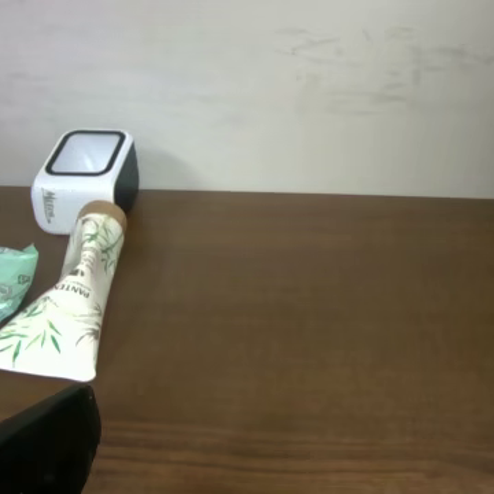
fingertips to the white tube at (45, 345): 287 mm
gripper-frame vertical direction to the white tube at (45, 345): down
